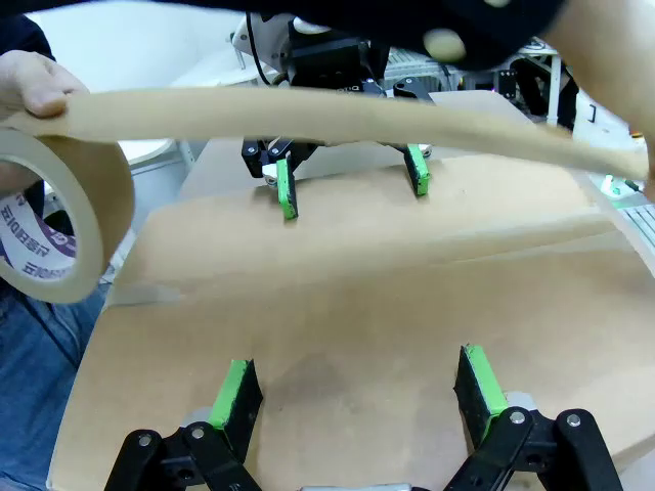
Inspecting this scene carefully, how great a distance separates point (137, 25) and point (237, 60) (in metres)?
0.65

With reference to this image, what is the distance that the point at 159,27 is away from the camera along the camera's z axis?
73.52 inches

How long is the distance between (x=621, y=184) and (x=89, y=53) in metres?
1.95

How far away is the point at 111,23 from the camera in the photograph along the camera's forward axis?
4.549ft

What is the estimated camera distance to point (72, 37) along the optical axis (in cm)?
113.1

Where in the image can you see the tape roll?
[62, 220]

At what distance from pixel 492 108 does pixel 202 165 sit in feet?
1.74

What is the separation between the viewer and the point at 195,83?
5.649ft

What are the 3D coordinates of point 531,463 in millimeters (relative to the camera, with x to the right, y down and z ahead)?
(57, 59, 80)

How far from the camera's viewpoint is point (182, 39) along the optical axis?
2.21m

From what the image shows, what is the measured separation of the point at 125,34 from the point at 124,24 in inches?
2.50

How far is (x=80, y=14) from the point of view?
1144 millimetres

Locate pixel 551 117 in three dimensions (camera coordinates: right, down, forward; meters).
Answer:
(1.134, -0.680, 1.561)

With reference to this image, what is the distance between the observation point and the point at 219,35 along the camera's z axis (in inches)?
98.68

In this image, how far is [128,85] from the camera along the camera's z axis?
63.34 inches
